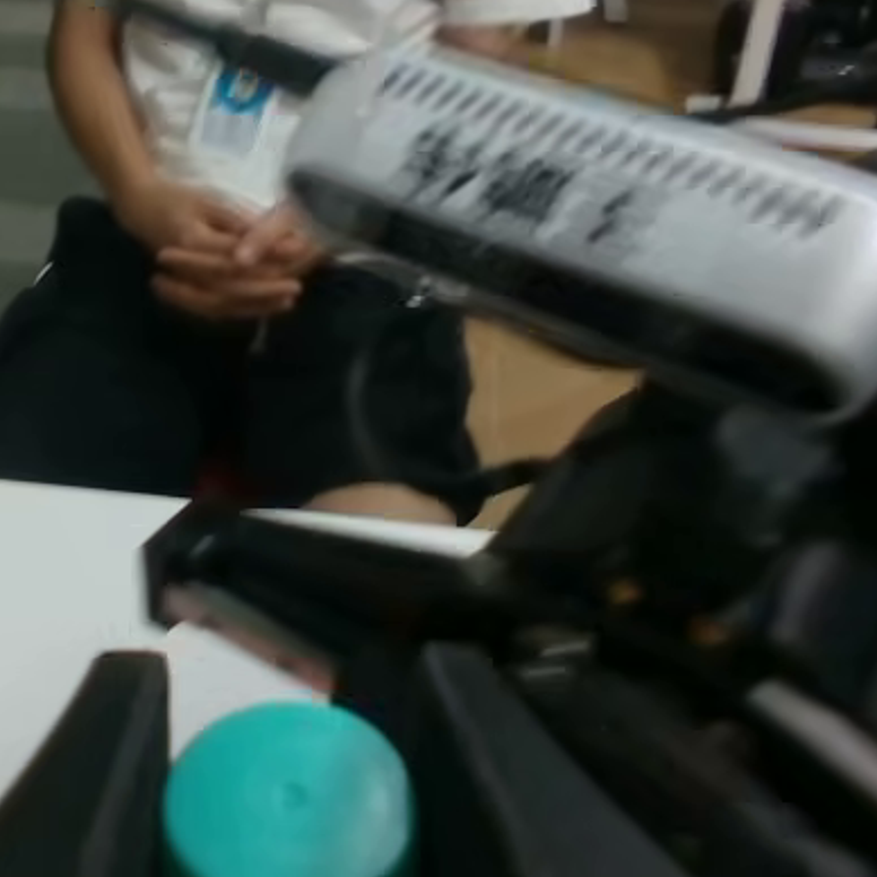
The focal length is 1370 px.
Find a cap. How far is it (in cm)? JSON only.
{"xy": [288, 799], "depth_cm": 11.0}
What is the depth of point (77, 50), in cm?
116.4
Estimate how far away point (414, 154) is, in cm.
18.8
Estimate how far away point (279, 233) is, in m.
1.062
